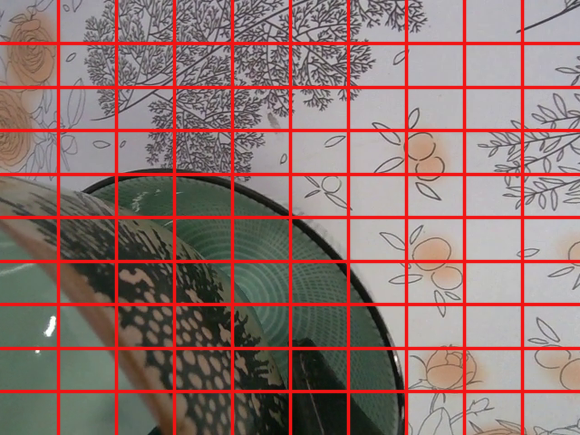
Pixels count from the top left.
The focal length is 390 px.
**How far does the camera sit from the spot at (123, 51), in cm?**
roughly 14.9 centimeters

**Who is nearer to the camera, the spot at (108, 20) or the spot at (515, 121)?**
the spot at (515, 121)

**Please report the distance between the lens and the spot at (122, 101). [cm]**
roughly 15.4 centimeters

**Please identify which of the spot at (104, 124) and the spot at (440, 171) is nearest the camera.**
the spot at (440, 171)

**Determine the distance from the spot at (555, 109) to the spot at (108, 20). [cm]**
roughly 15.7 centimeters

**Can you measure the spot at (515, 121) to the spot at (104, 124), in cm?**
roughly 15.1 centimeters

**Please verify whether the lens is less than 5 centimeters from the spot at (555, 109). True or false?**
false

